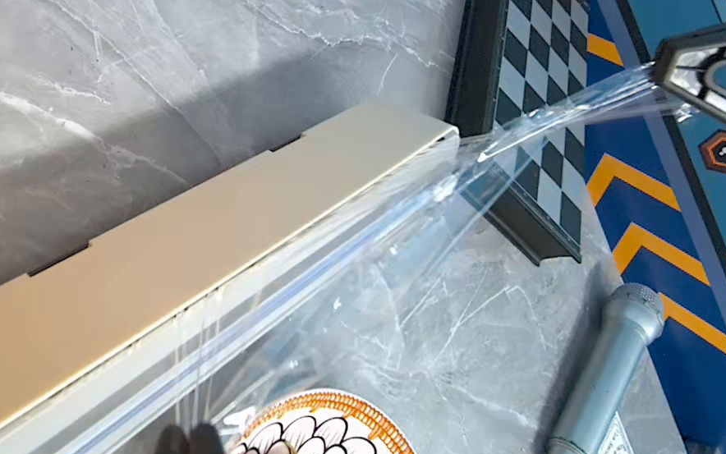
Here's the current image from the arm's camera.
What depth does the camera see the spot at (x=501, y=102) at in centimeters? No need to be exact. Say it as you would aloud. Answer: fifty-four centimetres
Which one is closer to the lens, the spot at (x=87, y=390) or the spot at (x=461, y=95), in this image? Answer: the spot at (x=87, y=390)
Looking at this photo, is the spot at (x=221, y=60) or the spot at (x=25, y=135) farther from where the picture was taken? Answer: the spot at (x=221, y=60)
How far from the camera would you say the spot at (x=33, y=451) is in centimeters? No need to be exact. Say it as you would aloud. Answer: eighteen centimetres
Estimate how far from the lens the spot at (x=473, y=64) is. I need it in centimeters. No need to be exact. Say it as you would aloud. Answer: fifty-five centimetres
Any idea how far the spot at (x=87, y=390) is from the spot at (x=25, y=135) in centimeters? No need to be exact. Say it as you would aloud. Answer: fourteen centimetres
